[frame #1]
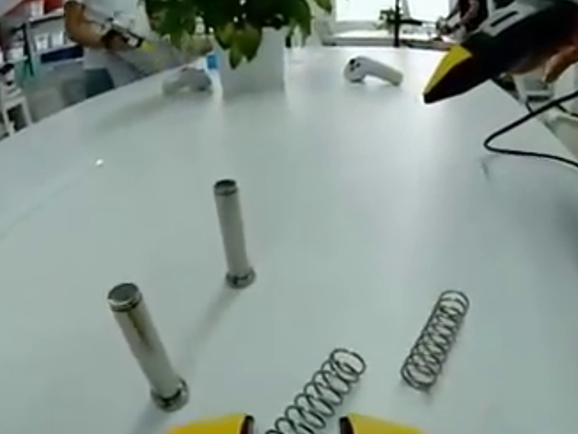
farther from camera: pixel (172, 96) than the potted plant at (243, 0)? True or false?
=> true
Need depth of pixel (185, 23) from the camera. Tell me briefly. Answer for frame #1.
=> Looks like 26.2 inches.
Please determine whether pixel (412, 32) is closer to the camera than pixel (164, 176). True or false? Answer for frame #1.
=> false
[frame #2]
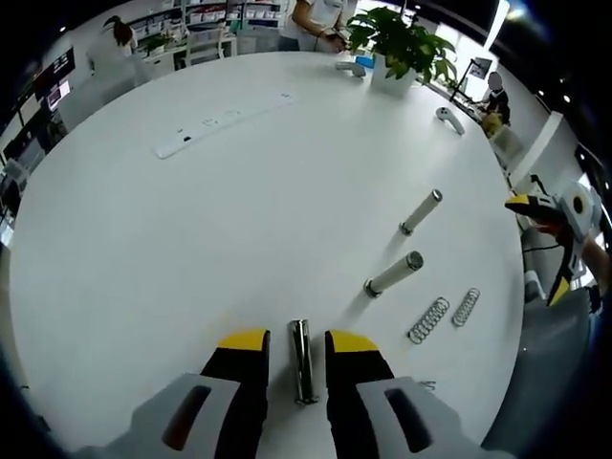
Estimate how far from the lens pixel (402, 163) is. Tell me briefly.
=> 10.2 inches, roughly.
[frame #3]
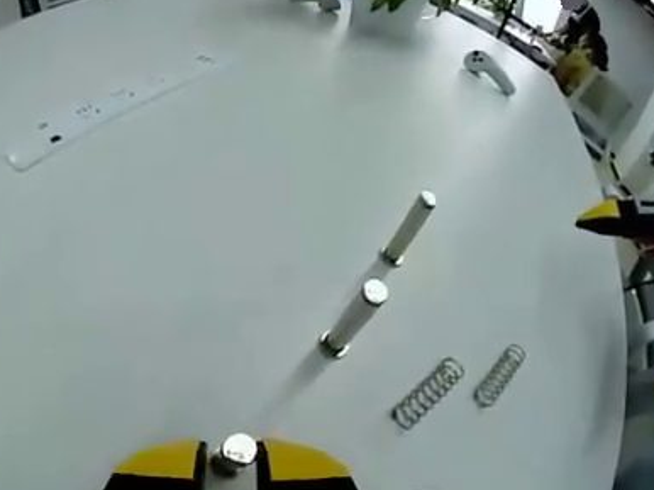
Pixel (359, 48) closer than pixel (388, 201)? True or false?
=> false
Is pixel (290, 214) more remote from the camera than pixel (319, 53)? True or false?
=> false
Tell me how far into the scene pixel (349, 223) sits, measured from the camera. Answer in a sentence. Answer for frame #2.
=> Its depth is about 7.3 inches.
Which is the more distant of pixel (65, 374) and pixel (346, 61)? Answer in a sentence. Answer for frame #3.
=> That would be pixel (346, 61).
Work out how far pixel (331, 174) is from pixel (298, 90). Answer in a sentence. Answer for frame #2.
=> That's roughly 11.4 inches.
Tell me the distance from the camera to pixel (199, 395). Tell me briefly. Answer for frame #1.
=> Roughly 5.5 inches.
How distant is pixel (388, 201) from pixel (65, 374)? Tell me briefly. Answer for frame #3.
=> Looks like 10.1 inches.
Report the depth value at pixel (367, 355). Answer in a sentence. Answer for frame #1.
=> The depth is 6.0 inches.
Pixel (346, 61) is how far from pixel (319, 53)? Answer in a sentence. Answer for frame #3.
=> I get 1.6 inches.
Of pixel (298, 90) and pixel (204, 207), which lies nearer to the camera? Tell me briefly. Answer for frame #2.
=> Pixel (204, 207), by the look of it.
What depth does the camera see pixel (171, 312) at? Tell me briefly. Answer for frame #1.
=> 7.3 inches, roughly.
